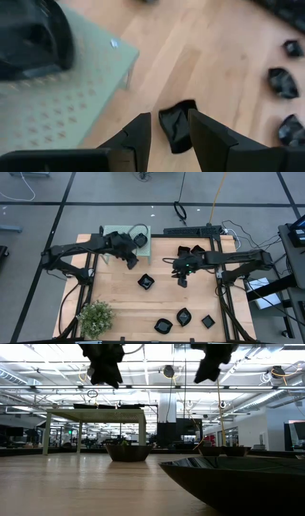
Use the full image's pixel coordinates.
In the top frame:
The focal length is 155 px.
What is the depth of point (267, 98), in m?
0.410
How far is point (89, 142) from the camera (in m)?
0.279
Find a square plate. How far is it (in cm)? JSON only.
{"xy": [178, 125], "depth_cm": 31.2}
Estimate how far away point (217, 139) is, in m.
0.065
